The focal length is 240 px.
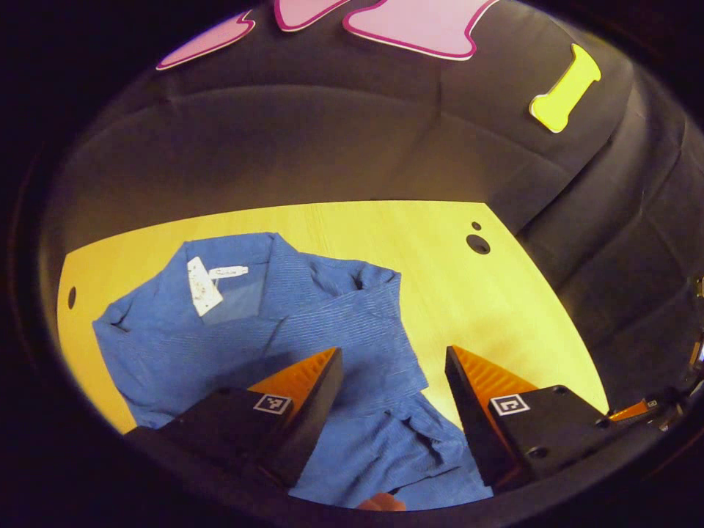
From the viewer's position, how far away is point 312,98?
0.641 ft

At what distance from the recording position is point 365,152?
28.7cm

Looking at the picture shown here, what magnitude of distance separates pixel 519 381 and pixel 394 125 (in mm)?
323

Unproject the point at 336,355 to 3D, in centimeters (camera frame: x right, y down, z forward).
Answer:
(-1.2, 6.5, 13.7)

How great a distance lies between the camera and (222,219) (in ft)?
1.110

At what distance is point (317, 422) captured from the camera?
0.287ft

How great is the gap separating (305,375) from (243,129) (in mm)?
272

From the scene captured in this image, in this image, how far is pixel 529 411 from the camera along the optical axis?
0.050 metres

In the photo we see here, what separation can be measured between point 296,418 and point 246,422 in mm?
21

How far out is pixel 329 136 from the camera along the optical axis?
0.823ft

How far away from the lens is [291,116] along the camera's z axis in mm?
210

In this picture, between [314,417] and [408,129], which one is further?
[408,129]

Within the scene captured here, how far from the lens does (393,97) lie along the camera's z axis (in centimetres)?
21.1

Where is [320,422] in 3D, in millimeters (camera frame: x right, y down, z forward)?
(-20, 87, 90)

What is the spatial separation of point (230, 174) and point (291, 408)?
297 mm

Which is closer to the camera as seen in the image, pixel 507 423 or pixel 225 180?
pixel 507 423

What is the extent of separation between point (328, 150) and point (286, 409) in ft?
0.993

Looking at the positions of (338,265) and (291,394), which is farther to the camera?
(338,265)

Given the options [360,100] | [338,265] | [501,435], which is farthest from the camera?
[338,265]

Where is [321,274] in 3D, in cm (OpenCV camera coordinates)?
(-4.1, 1.6, 31.0)

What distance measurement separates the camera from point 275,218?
14.09 inches

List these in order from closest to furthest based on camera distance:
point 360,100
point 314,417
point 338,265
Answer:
point 314,417 → point 360,100 → point 338,265

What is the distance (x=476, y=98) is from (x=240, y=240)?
0.406 metres
